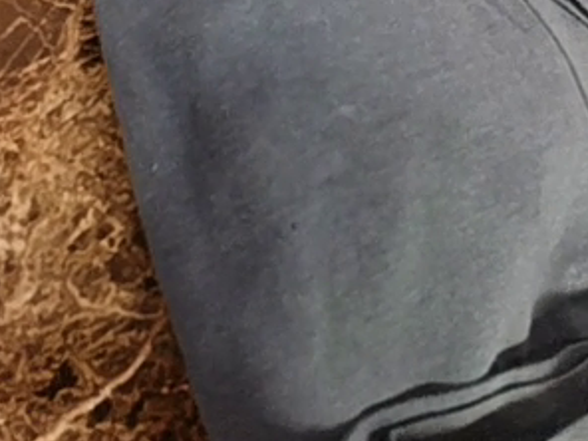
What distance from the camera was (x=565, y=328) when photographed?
13.6 centimetres

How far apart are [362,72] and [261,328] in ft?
0.15

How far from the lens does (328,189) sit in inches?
4.37

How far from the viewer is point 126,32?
110 millimetres

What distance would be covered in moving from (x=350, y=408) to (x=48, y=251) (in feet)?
0.19

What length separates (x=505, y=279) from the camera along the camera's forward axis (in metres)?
0.12

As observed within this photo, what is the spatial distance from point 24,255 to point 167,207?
0.03m

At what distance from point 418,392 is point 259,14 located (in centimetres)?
7.1

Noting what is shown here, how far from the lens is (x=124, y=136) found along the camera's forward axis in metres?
0.11

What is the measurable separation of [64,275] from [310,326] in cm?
4.3

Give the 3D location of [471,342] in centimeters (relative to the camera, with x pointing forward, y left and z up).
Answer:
(12.1, -3.2, -2.3)

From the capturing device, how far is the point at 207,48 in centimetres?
10.8

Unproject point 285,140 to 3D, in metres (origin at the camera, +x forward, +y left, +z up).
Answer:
(0.109, 0.001, 0.013)

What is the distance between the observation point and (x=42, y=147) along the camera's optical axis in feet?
0.38

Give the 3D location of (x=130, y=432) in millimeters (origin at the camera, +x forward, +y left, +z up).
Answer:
(114, 29, -37)

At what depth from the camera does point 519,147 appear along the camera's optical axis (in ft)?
0.41

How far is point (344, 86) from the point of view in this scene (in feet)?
0.37
